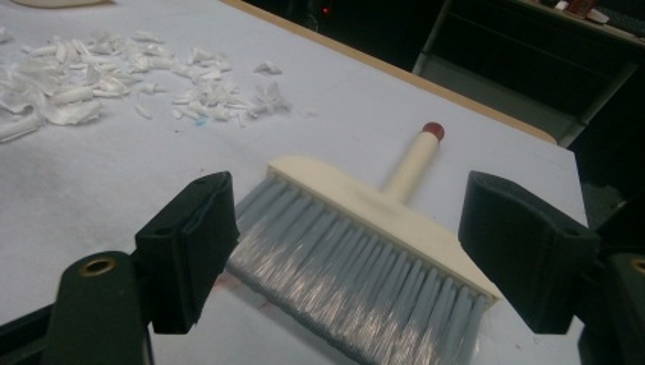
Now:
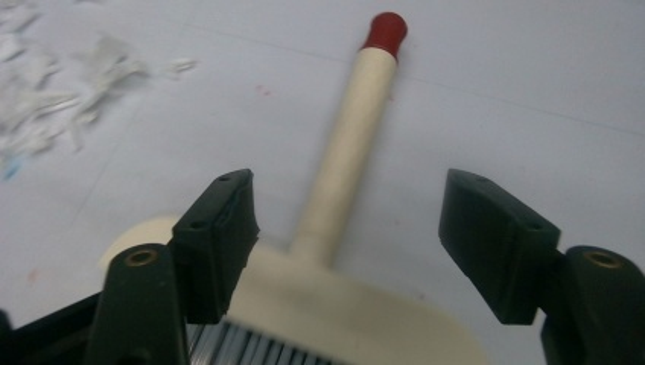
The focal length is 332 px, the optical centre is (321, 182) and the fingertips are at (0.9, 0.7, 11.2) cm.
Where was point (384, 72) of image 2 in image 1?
[433, 146]
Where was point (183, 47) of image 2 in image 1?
[312, 107]
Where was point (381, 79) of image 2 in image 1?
[430, 149]
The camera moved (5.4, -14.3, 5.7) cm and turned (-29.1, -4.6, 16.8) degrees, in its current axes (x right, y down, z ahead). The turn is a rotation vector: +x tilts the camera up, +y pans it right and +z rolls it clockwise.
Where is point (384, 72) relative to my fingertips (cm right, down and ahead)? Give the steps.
Match in image 1: (433, 146)
Lens distortion: small
Corrected for the turn = (433, 146) rotated by (29.1, 4.6, -16.8) degrees = (447, -105)
Shift in y = -105 - 72 = -177 px
Pixels from centre = -105 - 182 = -287 px
Depth = (focal length × move down - pixels from centre × move ahead) / shift = (332 × (-14.3) - (-287) × 5.7) / (-177) = (-4747.6 - (-1635.9)) / (-177) = -3111.7 / (-177) = 17.6 cm
Right of the camera = (x - centre x) × depth / focal length = (384 - 321) × 17.6 / 332 = 3.3 cm
Down from the camera = (y - centre y) × depth / focal length = (72 - 182) × 17.6 / 332 = -5.8 cm
Offset = (right, down, depth) - fingertips = (3.3, -5.8, 17.6) - (0.9, 0.7, 11.2) = (2.4, -6.5, 6.4) cm
Between the fingers? no
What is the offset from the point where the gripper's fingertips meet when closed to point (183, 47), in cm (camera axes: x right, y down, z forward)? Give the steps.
Match in image 1: (312, 107)
Lens distortion: small
Corrected for the turn = (312, 107) rotated by (29.1, 4.6, -16.8) degrees = (282, -107)
Shift in y = -107 - 47 = -154 px
Pixels from centre = -107 - 182 = -289 px
Depth = (focal length × move down - pixels from centre × move ahead) / shift = (332 × (-14.3) - (-289) × 5.7) / (-154) = (-4747.6 - (-1647.3)) / (-154) = -3100.3 / (-154) = 20.1 cm
Right of the camera = (x - centre x) × depth / focal length = (183 - 321) × 20.1 / 332 = -8.4 cm
Down from the camera = (y - centre y) × depth / focal length = (47 - 182) × 20.1 / 332 = -8.2 cm
Offset = (right, down, depth) - fingertips = (-8.4, -8.2, 20.1) - (0.9, 0.7, 11.2) = (-9.3, -8.9, 8.9) cm
Between the fingers? no
